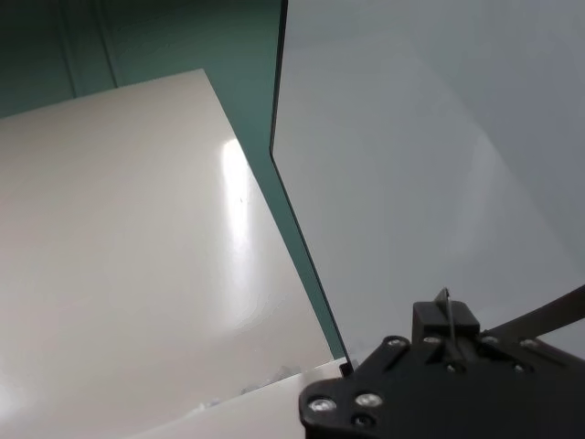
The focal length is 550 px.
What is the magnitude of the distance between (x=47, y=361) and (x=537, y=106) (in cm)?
131.8

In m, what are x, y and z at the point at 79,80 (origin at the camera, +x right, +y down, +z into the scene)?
(-0.778, -0.516, 1.973)

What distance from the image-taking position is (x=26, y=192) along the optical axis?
165.4 cm

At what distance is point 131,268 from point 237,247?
0.289 metres

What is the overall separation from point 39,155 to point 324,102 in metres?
1.363

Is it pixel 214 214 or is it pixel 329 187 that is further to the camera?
pixel 214 214

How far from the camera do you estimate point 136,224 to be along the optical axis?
159.1 cm

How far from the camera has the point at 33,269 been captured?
1494 mm

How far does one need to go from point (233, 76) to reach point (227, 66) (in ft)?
0.163

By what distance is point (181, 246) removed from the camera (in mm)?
1547

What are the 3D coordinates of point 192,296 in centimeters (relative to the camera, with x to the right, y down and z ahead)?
(-28.2, 18.2, 144.8)

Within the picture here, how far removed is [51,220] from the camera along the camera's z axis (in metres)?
1.592

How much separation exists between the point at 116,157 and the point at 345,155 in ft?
4.154

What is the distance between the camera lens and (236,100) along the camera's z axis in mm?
2039

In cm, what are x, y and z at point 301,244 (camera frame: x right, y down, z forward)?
(0.3, 5.7, 180.1)

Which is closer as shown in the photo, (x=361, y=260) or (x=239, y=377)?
(x=361, y=260)

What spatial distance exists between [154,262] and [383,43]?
1.168 metres

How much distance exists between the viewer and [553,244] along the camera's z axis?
337 millimetres

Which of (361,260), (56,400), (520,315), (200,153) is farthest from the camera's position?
(200,153)

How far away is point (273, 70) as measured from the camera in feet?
6.952

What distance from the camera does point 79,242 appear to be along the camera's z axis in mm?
1549

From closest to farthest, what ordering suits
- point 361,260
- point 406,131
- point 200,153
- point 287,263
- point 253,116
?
1. point 406,131
2. point 361,260
3. point 287,263
4. point 200,153
5. point 253,116
